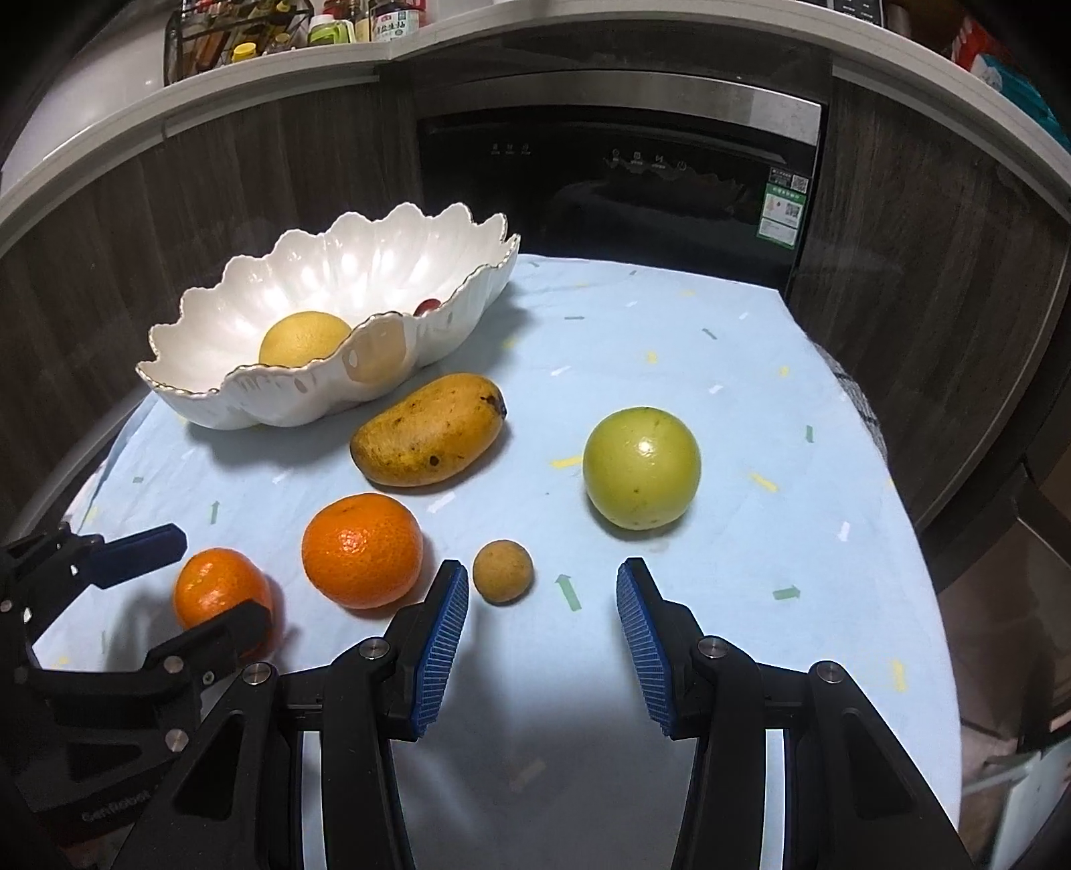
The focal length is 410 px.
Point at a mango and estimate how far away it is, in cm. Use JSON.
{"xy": [429, 436], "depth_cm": 17.0}
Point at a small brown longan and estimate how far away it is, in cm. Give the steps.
Pixel: (503, 572)
Edge pixels: (479, 593), (524, 549)
Span in pixels = √((524 − 479)² + (593 − 549)²) = 63 px
Real span ≈ 2.3 cm
Depth = focal length × real span ÷ span in pixels = 410 × 2.3 ÷ 63 = 15.0 cm
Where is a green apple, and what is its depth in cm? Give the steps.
Pixel: (641, 457)
Edge pixels: (641, 407), (641, 529)
Span in pixels = 529 − 407 = 122 px
Real span ≈ 4.6 cm
Depth = focal length × real span ÷ span in pixels = 410 × 4.6 ÷ 122 = 15.5 cm
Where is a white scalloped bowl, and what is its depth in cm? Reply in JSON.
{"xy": [369, 273], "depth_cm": 32.7}
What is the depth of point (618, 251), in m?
0.474
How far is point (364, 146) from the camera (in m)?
0.474
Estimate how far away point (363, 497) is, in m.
0.144
